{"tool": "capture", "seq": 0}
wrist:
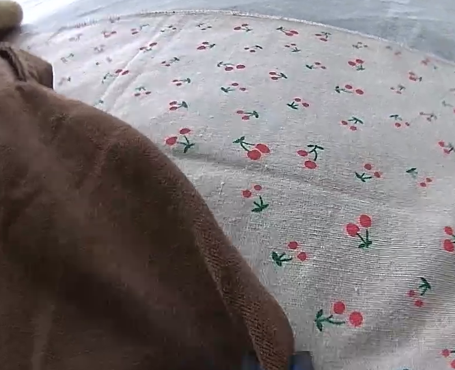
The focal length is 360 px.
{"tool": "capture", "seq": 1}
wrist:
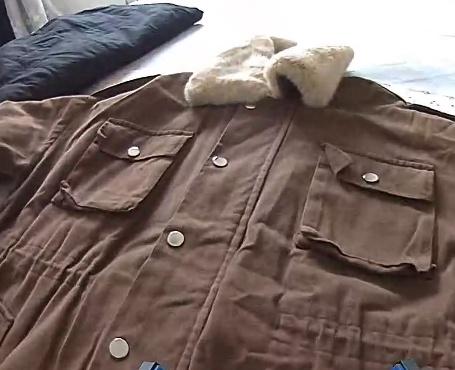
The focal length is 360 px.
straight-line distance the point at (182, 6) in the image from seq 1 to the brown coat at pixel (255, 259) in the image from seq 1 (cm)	77.6
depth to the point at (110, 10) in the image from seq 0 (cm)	33.4
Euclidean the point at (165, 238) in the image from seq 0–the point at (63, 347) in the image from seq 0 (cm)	5.5
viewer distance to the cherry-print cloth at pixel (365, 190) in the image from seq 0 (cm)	16.2
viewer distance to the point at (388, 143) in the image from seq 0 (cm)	18.4
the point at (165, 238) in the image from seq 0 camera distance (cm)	12.8
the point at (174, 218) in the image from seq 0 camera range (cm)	13.1
